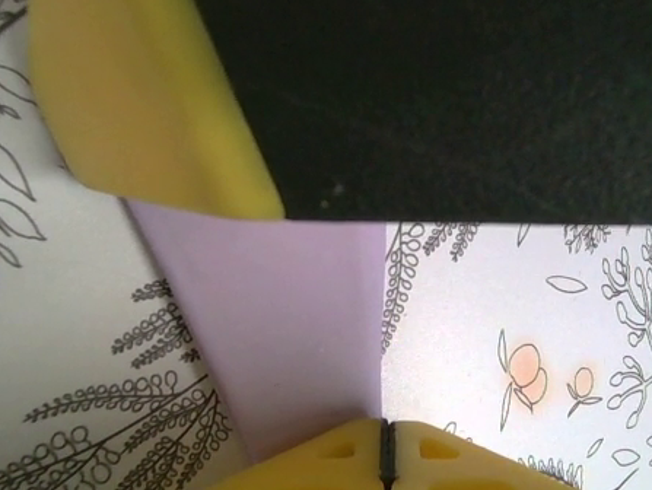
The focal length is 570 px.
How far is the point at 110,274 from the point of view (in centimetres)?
7.7

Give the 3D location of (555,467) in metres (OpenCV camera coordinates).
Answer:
(0.050, 0.048, 0.119)

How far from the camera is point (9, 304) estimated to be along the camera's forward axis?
7.2 centimetres

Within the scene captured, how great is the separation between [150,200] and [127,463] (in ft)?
0.132

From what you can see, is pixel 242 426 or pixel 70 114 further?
pixel 242 426

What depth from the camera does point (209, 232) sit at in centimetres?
8.1

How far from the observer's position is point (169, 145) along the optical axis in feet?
0.160

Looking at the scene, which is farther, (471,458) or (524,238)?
(524,238)

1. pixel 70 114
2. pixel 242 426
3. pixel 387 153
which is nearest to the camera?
pixel 387 153

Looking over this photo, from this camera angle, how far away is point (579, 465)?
0.123 meters

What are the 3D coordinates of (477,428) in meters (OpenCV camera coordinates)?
(0.030, 0.036, 0.109)

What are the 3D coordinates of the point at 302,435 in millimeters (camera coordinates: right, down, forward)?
(-4, 30, 89)

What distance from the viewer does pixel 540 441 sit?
0.384 feet

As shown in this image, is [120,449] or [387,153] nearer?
[387,153]

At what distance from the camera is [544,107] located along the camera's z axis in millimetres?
38

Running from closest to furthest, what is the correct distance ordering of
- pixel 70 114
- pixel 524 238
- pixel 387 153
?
pixel 387 153 → pixel 70 114 → pixel 524 238

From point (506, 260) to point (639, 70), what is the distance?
0.265 ft

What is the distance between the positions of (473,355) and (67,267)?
0.237 ft

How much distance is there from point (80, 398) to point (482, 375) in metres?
0.071

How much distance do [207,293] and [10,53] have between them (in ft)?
0.127

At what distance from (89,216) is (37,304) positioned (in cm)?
1.3

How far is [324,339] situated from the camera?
0.297 ft

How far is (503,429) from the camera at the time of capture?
0.367ft
